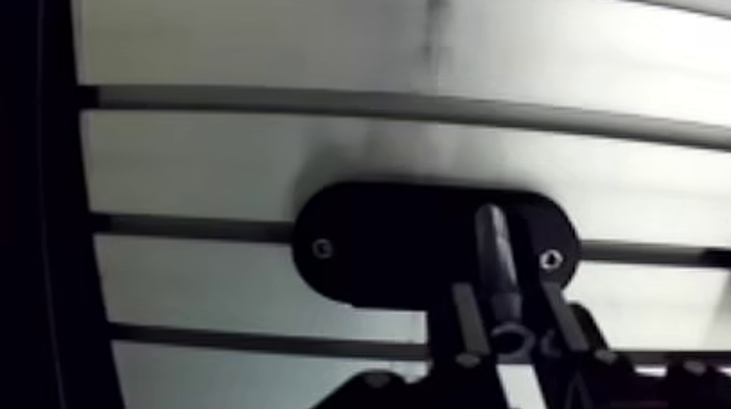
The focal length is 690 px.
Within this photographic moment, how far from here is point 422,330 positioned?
269 mm

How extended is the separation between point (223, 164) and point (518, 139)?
10.4 cm

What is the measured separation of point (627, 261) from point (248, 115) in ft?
0.506

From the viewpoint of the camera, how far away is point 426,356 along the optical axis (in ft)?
0.905

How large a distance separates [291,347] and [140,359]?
66 mm

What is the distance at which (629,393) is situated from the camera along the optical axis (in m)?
0.119

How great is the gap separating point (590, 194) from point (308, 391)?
14.0 cm

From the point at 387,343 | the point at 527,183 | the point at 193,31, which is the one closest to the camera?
the point at 193,31

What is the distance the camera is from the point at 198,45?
8.86 inches

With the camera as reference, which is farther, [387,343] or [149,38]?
[387,343]

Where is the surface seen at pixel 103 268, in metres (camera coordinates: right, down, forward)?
(-0.104, 0.024, 0.260)

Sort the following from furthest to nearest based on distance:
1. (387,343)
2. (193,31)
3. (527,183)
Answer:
(387,343)
(527,183)
(193,31)

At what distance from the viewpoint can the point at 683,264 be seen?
25.7 centimetres

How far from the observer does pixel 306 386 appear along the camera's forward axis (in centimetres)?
28.2

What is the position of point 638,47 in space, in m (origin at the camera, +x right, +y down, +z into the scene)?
(0.094, -0.055, 0.221)

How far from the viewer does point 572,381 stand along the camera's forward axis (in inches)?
5.36

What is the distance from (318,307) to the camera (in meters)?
0.266

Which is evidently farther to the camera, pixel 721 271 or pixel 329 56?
pixel 721 271

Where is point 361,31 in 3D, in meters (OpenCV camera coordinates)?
(-0.001, -0.057, 0.222)

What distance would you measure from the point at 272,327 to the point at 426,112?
0.342 ft

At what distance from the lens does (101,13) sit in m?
0.220

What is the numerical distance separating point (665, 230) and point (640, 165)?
30 mm

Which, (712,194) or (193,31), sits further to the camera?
(712,194)
